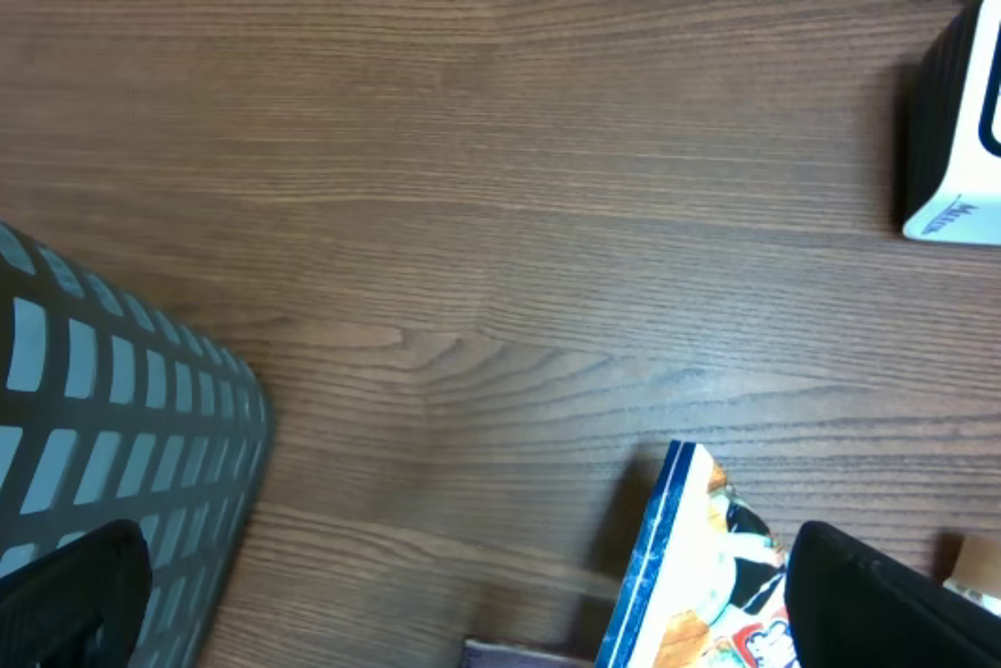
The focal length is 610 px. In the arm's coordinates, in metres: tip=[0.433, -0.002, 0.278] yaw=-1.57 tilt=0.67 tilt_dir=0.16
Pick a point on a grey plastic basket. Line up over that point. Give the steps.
Grey plastic basket: at (61, 416)
Where the gripper would land: (513, 491)
Error right in the image ≈ -0.130 m
Error up in the image ≈ 0.027 m
Image right, in the arm's axes = (cos(yaw), sin(yaw)) = (cos(-1.57), sin(-1.57)) = (0.001, -1.000)
Image up, in the arm's axes = (-sin(yaw), cos(yaw)) = (1.000, 0.001)
Move = error right × image right + error up × image up = -0.130 × (0.001, -1.000) + 0.027 × (1.000, 0.001) = (0.027, 0.130) m
New position = tip + move = (0.433, -0.002) + (0.027, 0.130) = (0.460, 0.128) m
Distance to move = √(0.027² + 0.130²) = 0.133 m
Lined up before the move (within 0.02 m)? 0.133 ≥ 0.02, so no
